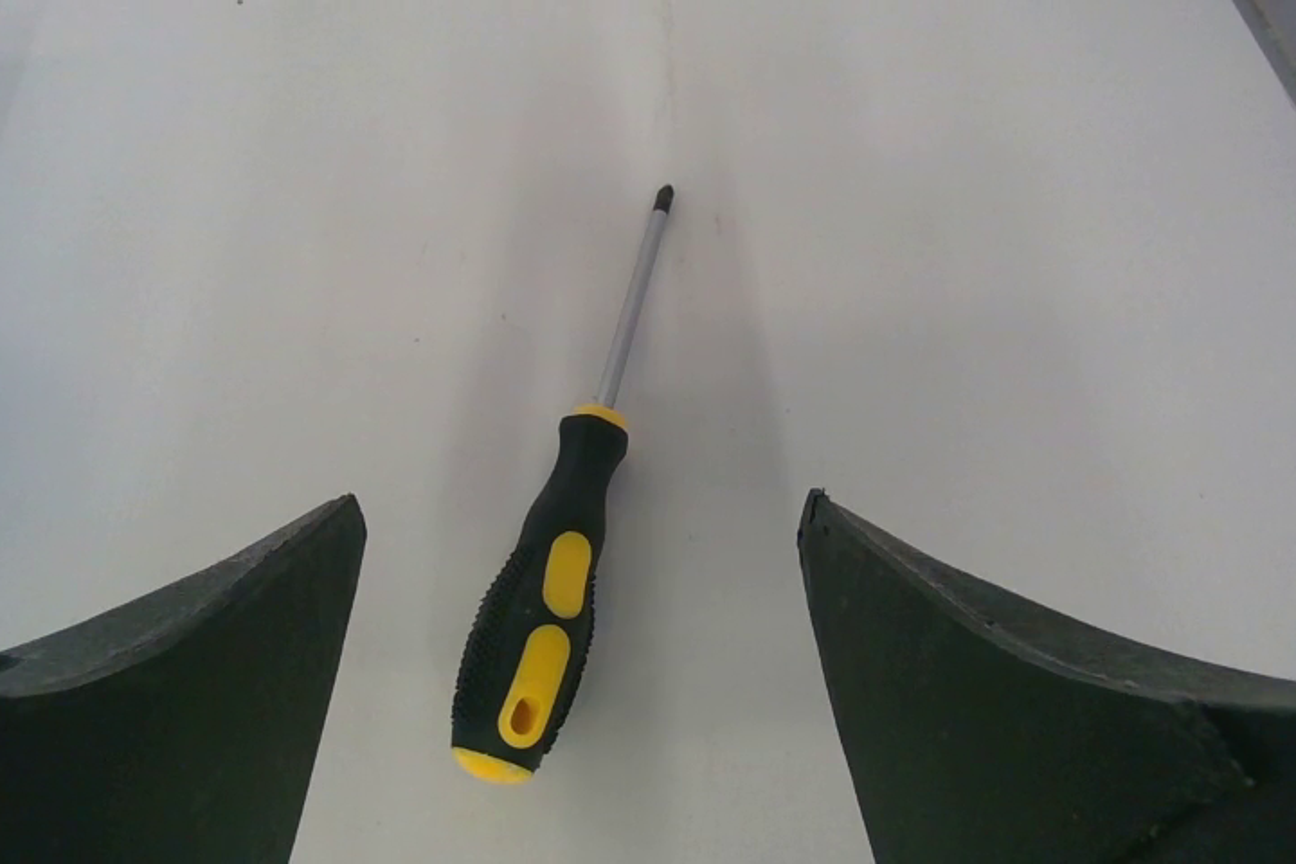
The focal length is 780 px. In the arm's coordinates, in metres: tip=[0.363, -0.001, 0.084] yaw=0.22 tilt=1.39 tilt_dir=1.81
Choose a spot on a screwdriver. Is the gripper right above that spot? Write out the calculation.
Screwdriver: pixel (548, 594)
Spot straight below the gripper: (611, 620)
Offset right in the picture ≈ -0.013 m
Offset up in the picture ≈ 0.000 m
Picture right, in the arm's axes = (cos(yaw), sin(yaw)) = (cos(0.22), sin(0.22)) = (0.976, 0.218)
Picture up, in the arm's axes = (-sin(yaw), cos(yaw)) = (-0.218, 0.976)
Move = offset right * picture right + offset up * picture up = -0.013 * (0.976, 0.218) + 0.000 * (-0.218, 0.976) = (-0.013, -0.003) m
Goal = tip + move = (0.363, -0.001) + (-0.013, -0.003) = (0.350, -0.004) m
Length of the move = sqrt((-0.013)^2 + (-0.003)^2) = 0.013 m
Lined up (within 0.02 m)? 0.013 < 0.02, so yes
